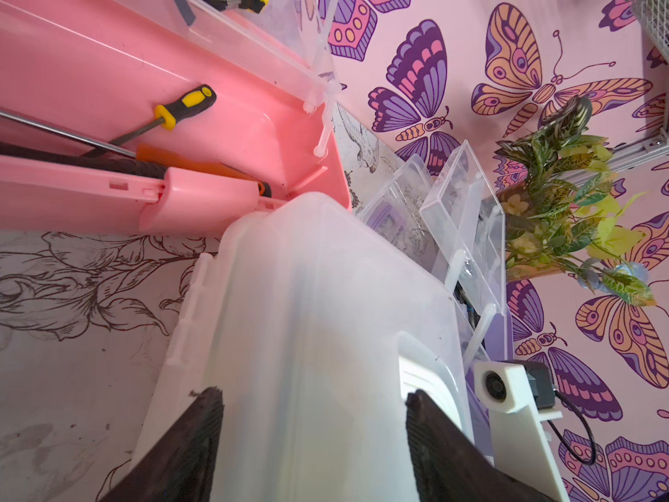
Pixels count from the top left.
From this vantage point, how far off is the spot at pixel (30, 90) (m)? It's about 0.149 metres away.
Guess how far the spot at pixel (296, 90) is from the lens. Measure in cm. About 21.7 centimetres from the camera.
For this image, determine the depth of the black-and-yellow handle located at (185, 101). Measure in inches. 8.5 inches from the camera.
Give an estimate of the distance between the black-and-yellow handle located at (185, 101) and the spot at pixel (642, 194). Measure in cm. ~91.2 centimetres
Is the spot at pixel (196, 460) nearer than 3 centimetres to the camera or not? No
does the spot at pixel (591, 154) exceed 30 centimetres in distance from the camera Yes
